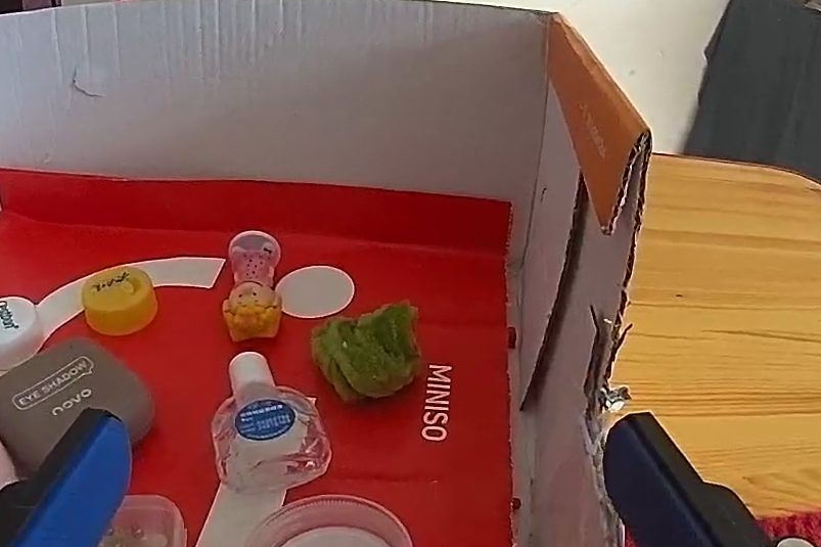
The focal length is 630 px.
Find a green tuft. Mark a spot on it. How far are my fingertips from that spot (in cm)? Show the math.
Where the fingertips would meet: pixel (368, 417), depth: about 12.9 cm
Green tuft: pixel (369, 345), depth: about 19.0 cm
Forward = object depth - fingertip depth = 19.0 - 12.9 = 6.1 cm
Right of the fingertips: about 0.1 cm
Down from the fingertips: about -0.6 cm
Total distance = sqrt(forward^2 + right^2 + down^2) = sqrt(6.1^2 + 0.1^2 + (-0.6)^2) = 6.1 cm
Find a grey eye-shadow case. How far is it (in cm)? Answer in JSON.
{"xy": [67, 396], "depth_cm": 17.2}
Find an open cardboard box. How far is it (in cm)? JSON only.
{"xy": [267, 74], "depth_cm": 24.4}
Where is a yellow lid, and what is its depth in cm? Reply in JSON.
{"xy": [121, 301], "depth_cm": 22.3}
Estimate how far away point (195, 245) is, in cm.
27.1
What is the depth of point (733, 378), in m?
0.211
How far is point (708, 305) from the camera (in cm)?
25.0
